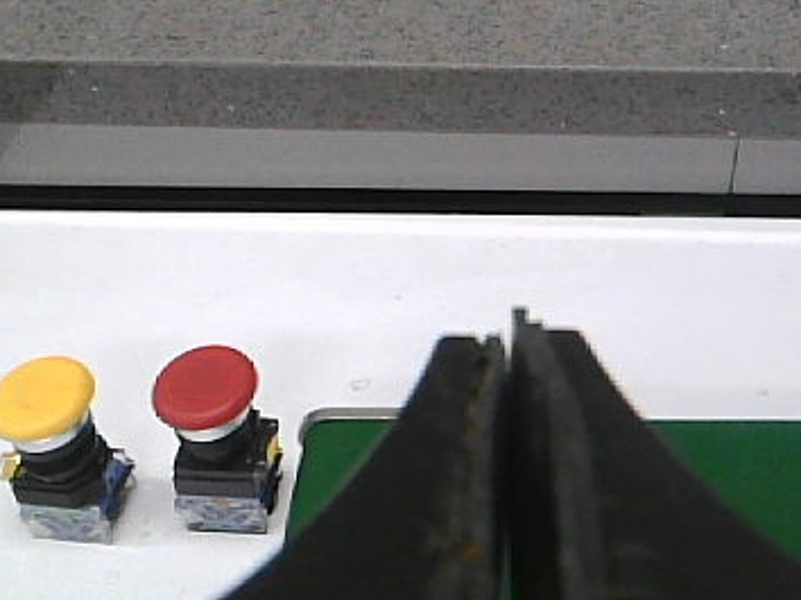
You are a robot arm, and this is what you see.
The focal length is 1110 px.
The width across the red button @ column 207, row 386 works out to 0.04 metres.
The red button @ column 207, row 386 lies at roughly 0.42 metres from the camera.
